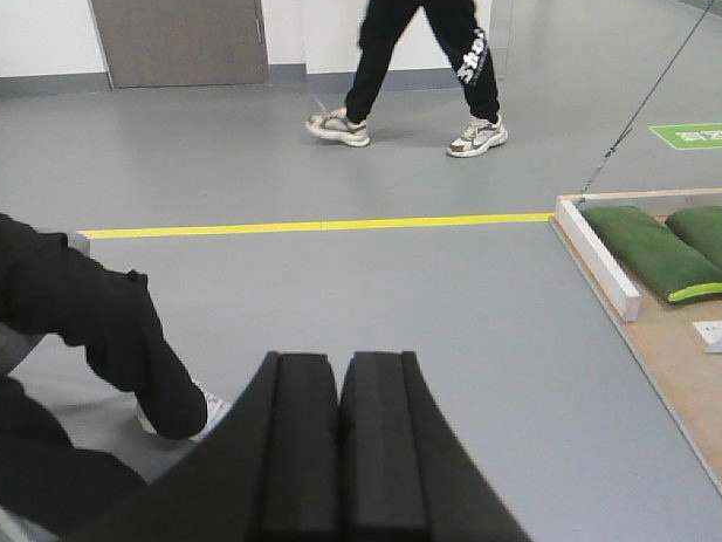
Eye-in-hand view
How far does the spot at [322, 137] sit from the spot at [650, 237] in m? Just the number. 1.43
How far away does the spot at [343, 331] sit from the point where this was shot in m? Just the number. 1.51
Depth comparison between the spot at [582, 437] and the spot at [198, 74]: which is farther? spot at [198, 74]
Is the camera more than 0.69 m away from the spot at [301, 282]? Yes.
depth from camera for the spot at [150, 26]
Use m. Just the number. 3.18
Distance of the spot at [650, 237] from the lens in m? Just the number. 1.64
